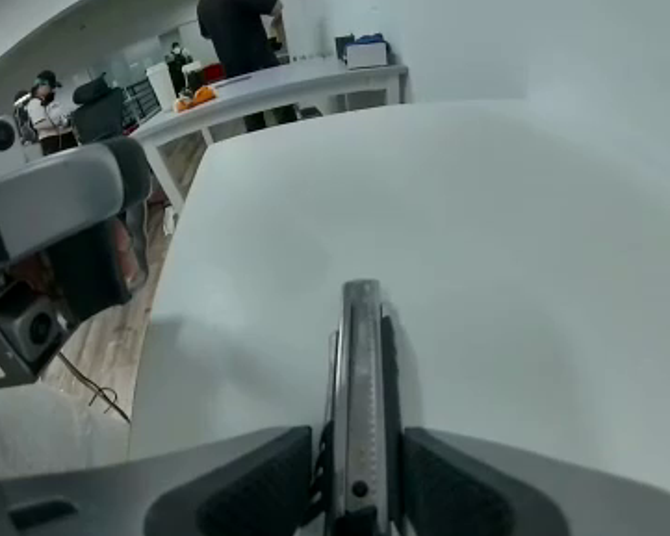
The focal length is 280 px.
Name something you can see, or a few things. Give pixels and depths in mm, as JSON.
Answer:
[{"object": "utility knife", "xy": [357, 414], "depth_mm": 100}]

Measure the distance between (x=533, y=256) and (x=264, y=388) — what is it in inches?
7.41

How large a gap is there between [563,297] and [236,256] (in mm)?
223

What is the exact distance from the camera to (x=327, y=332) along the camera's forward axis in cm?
14.8

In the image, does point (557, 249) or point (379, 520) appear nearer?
point (379, 520)

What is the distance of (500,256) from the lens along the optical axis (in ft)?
0.561

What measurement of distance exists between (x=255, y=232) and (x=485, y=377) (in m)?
0.189

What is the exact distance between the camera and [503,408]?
104 millimetres

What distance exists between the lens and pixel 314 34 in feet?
6.467

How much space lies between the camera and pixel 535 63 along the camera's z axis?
39.0 centimetres

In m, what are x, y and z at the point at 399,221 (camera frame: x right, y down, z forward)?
(0.049, -0.036, 0.210)

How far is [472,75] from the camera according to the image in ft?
1.883

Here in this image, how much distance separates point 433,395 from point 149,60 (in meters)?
5.771

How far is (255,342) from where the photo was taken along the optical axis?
148 mm

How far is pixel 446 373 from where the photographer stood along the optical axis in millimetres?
121

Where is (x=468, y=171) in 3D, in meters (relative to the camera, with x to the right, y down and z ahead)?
(0.130, -0.097, 0.253)

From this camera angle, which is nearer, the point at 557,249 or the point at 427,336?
the point at 427,336

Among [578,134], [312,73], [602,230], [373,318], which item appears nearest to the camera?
[373,318]
